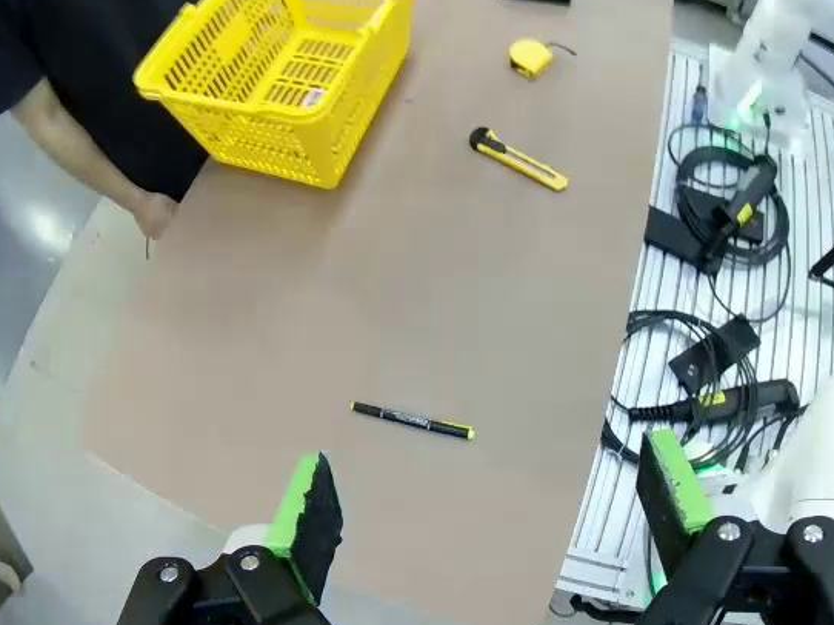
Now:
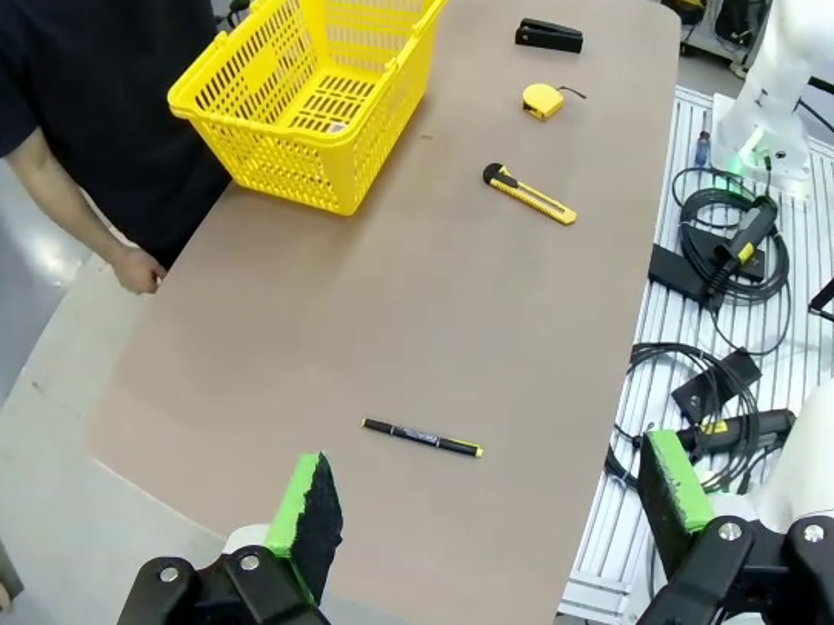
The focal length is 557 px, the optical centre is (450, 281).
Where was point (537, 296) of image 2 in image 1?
[528, 268]
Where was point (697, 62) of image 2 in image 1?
[691, 8]
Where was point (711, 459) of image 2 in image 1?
[709, 431]
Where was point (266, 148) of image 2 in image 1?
[240, 126]
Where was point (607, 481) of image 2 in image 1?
[602, 454]
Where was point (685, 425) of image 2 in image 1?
[682, 396]
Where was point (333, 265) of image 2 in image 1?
[315, 242]
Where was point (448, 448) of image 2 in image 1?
[439, 431]
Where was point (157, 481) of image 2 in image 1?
[149, 473]
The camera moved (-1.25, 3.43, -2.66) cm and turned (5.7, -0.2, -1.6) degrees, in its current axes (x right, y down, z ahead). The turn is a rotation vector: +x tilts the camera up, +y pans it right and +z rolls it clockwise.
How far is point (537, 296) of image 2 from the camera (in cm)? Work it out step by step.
Same point in image 1: (528, 268)
Lens distortion: small
Corrected for the turn = (528, 268) rotated by (-5.7, 0.2, 1.6) degrees = (530, 326)
Disparity in y = 326 - 296 = 30 px
Pixels from centre = 326 - 281 = 45 px
Depth = (focal length · move down - pixels from centre · move ahead) / disparity = (557 · 3.43 - 45 · (-2.66)) / 30 = (1910.51 - (-119.7)) / 30 = 2030.21 / 30 = 67.7 cm
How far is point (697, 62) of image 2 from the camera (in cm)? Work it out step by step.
Same point in image 1: (691, 8)
Lens distortion: too large to triangulate
Depth by eye ≈ 232.6 cm
